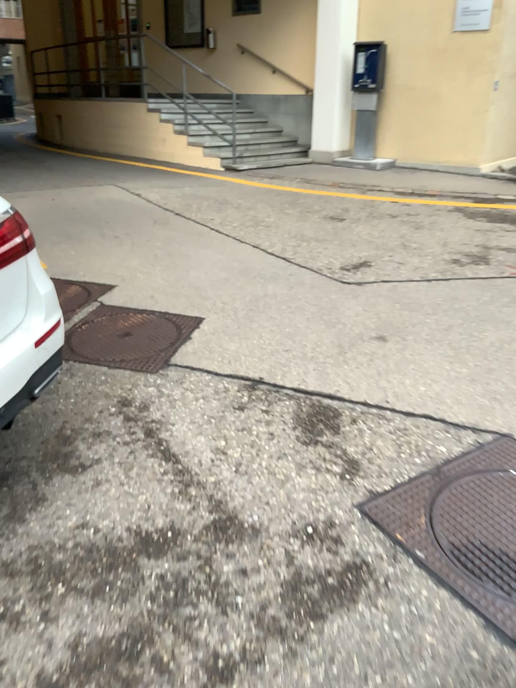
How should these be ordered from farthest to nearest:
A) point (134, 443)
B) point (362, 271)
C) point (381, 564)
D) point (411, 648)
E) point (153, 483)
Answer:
1. point (362, 271)
2. point (134, 443)
3. point (153, 483)
4. point (381, 564)
5. point (411, 648)

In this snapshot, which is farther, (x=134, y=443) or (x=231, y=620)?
(x=134, y=443)

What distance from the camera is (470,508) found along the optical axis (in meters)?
2.02

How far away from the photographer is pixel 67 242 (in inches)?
187

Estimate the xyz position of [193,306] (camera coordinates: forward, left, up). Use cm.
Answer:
(364, 40, 19)

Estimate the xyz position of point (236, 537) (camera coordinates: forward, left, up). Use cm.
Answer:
(187, 7, -65)

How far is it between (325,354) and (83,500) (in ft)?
4.93

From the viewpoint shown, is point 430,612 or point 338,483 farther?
point 338,483

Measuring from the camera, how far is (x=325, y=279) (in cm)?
418

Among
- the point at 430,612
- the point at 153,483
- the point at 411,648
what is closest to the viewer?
the point at 411,648

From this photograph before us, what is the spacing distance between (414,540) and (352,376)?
1089 millimetres

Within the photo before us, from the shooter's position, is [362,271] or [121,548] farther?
[362,271]

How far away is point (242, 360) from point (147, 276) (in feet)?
4.72

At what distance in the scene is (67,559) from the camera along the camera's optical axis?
5.82 feet

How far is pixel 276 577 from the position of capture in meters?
1.72

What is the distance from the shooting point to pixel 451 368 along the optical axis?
116 inches

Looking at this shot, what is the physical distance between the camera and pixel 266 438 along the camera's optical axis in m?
2.39

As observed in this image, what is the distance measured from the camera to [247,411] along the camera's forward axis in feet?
8.44

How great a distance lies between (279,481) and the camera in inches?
83.9

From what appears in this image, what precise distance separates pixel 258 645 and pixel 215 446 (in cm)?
91

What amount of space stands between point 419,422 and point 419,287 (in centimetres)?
178

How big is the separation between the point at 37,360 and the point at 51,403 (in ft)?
2.30

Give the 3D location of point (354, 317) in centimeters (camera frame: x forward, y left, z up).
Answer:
(355, -61, 12)
